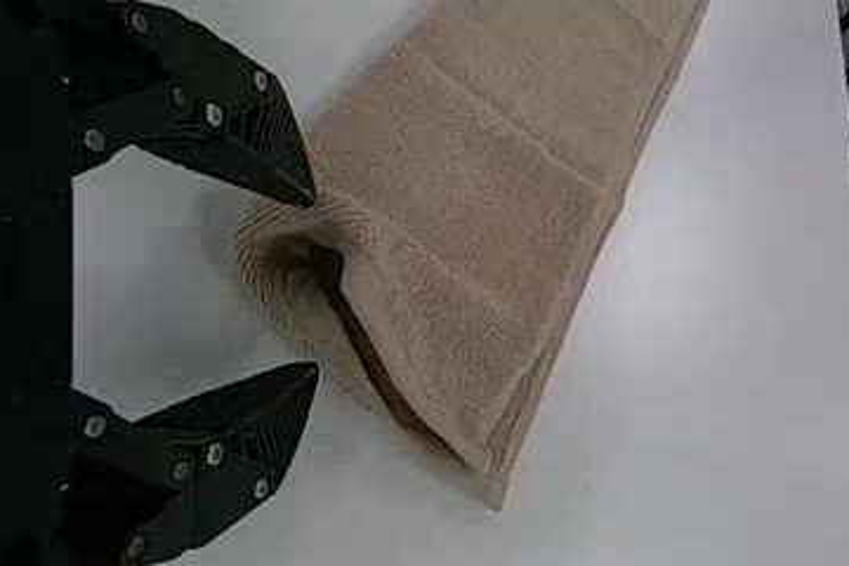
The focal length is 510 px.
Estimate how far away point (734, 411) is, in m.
0.319
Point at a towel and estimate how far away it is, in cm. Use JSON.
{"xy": [418, 277], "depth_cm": 24.3}
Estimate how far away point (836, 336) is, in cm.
39.9
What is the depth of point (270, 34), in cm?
26.7
